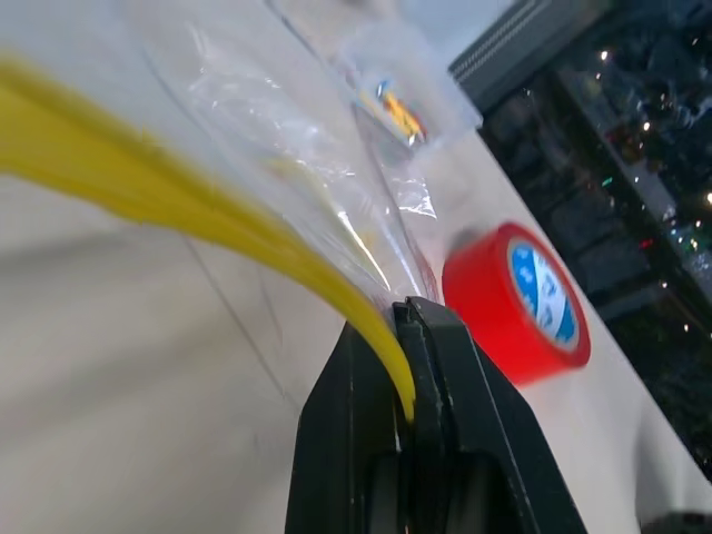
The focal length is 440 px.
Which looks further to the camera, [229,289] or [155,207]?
[229,289]

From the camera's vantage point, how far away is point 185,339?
15.5cm

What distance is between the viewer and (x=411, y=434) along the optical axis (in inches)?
2.39

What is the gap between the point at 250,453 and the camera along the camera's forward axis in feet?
0.496

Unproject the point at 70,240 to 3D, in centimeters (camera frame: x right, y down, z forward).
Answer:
(-9.3, -0.9, 14.3)

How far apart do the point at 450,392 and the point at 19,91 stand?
80mm

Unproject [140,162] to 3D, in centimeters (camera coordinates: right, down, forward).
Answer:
(-3.6, -1.8, 7.3)

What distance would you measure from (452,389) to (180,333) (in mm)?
119

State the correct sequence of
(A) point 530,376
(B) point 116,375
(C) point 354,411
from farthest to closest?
1. (A) point 530,376
2. (B) point 116,375
3. (C) point 354,411

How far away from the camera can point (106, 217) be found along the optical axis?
15.4 cm

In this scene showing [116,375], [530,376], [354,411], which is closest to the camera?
[354,411]

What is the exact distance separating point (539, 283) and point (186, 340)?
0.794ft

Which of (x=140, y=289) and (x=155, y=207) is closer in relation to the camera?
(x=155, y=207)

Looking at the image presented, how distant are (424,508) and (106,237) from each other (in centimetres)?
13.9

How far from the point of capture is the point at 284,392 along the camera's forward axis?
0.566 ft

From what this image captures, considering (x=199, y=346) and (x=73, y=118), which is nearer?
(x=73, y=118)

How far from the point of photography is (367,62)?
35.2 cm

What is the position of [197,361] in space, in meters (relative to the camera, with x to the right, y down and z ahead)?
(-0.054, 0.033, 0.154)

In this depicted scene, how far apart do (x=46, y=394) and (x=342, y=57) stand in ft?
0.988

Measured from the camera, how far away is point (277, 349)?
17.9cm

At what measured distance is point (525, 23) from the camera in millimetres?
612

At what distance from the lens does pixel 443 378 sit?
6.4cm

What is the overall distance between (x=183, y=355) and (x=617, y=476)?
35.6cm
